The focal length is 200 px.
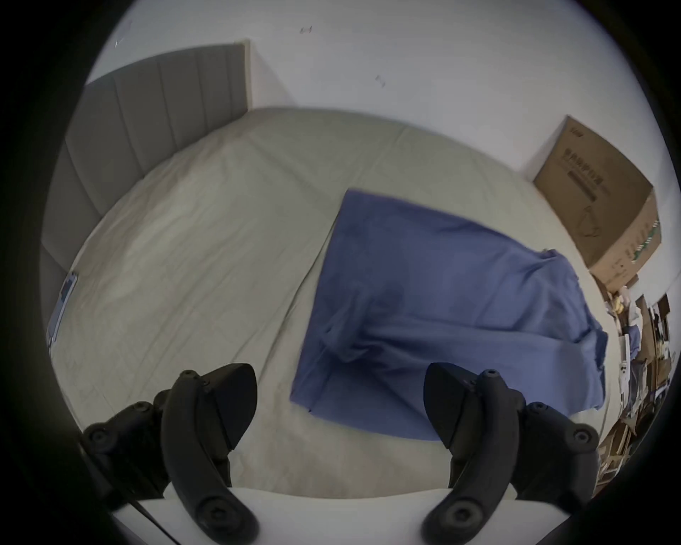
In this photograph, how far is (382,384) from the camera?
0.156 meters

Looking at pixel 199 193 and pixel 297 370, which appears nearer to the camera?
pixel 297 370

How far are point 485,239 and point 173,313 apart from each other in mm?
454

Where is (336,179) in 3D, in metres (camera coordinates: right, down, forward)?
(-0.007, -0.160, 0.321)

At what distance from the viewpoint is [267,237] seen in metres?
0.235

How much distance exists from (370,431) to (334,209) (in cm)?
26.8

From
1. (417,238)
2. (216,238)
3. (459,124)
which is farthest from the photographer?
(459,124)

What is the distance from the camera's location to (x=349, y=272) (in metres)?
0.218

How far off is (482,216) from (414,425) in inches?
14.89

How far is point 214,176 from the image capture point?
30.8 centimetres

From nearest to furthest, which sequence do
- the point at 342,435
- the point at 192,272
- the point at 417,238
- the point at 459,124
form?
the point at 342,435
the point at 192,272
the point at 417,238
the point at 459,124

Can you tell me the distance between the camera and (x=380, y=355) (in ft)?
0.555

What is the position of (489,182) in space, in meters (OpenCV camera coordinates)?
(0.429, -0.262, 0.441)

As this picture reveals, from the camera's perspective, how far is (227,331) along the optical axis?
169 mm

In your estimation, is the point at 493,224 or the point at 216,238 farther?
the point at 493,224

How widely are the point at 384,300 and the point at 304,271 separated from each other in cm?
9.1

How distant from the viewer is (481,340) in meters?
0.184

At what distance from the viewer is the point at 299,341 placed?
0.569 ft

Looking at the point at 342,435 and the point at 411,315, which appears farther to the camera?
the point at 411,315

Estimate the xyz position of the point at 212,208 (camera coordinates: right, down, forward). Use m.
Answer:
(-0.197, -0.100, 0.258)

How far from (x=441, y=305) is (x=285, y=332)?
170 mm

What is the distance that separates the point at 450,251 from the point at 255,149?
45.3 centimetres

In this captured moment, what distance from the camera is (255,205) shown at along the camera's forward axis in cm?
26.7
